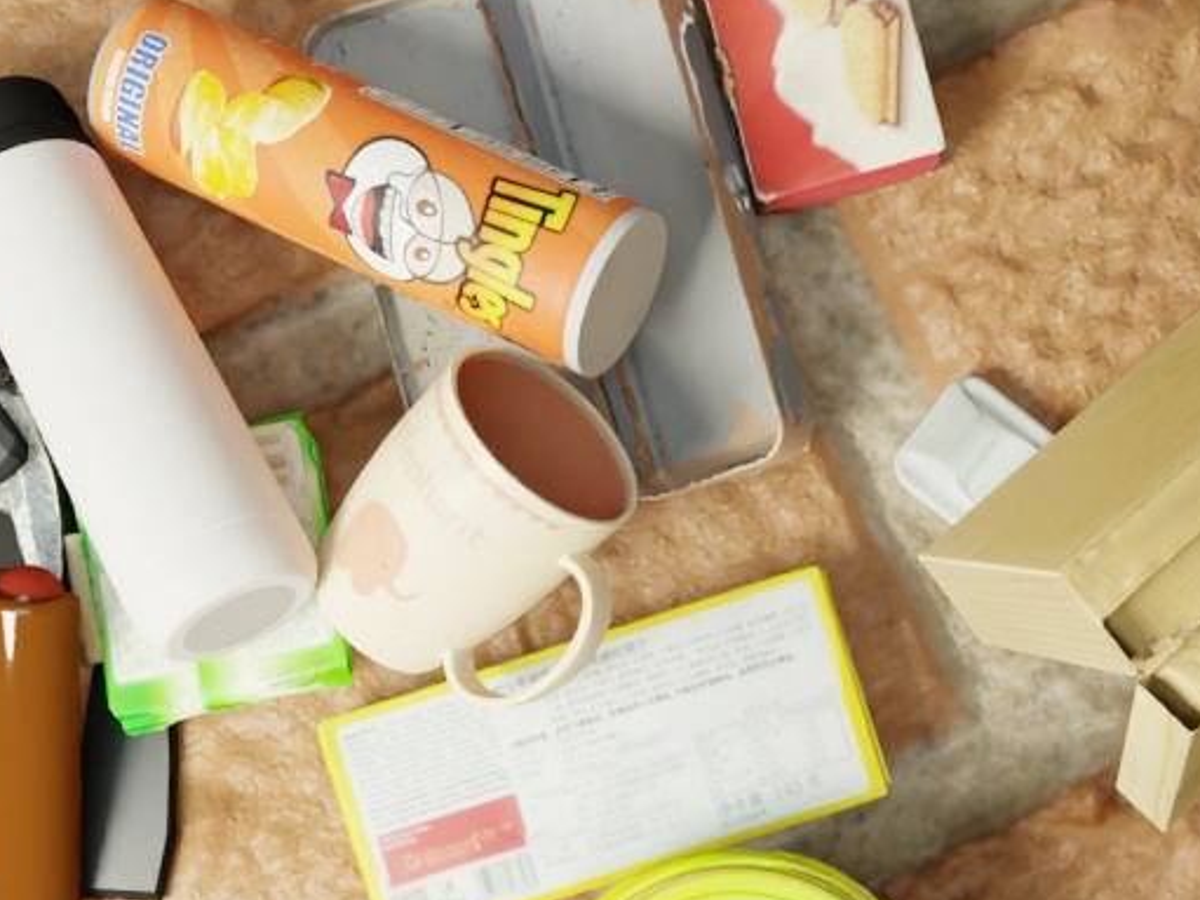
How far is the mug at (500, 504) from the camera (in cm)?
77.2
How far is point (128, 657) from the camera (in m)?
0.80
